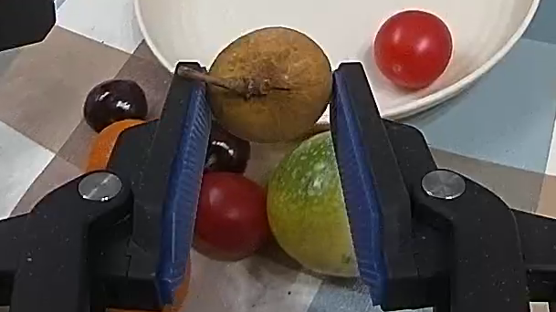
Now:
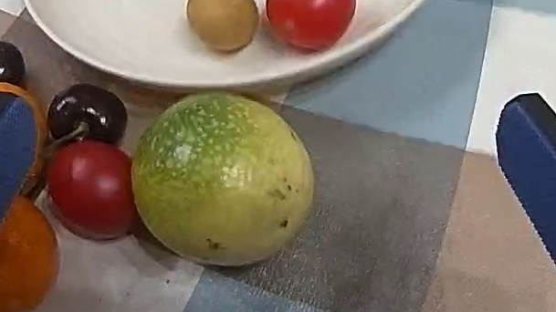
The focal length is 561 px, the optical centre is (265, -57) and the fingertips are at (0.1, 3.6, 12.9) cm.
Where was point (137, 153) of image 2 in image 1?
[275, 182]
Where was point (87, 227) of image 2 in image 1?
[216, 248]
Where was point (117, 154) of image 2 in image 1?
[247, 183]
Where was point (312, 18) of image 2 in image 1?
[417, 62]
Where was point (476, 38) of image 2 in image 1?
[553, 76]
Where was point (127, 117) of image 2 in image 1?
[250, 150]
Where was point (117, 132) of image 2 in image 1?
[242, 164]
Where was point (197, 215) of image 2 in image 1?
[335, 235]
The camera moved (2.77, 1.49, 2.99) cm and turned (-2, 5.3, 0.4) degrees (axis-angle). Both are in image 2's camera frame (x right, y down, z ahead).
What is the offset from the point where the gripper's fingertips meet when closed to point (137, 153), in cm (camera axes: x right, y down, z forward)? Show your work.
Match in image 1: (275, 182)
Lens distortion: too large to triangulate
Depth ~ 17.2 cm
Right of the camera ~ -4.2 cm
Down from the camera ~ 6.9 cm
From the fingertips = (right, down, depth) - fingertips = (-4.2, 6.9, 17.2) - (0.1, 3.6, 12.9) = (-4.3, 3.3, 4.3) cm
Would closing now pinch that exact spot? no
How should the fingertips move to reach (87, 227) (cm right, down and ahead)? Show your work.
Match in image 1: (216, 248)
Lens distortion: too large to triangulate
Depth ~ 17.6 cm
Right of the camera ~ -6.4 cm
Down from the camera ~ 10.2 cm
From the fingertips = (right, down, depth) - fingertips = (-6.4, 10.2, 17.6) - (0.1, 3.6, 12.9) = (-6.5, 6.6, 4.7) cm
Would closing now pinch that exact spot? no
